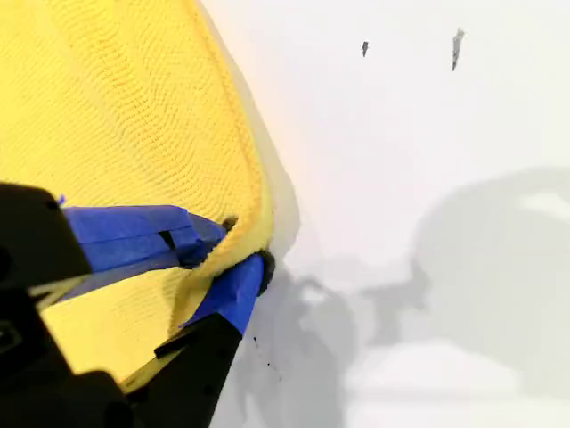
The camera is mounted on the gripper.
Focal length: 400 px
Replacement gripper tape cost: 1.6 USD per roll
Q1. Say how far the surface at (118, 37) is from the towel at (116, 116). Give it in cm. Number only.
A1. 3.0

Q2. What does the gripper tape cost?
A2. The gripper tape costs 1.6 USD per roll.

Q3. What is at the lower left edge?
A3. A black robot gripper

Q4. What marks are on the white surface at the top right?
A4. There are two small dark smudges or scuffs on it.

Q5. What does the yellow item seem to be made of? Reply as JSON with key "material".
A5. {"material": "fabric"}

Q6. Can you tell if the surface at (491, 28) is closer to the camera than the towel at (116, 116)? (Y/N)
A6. Y

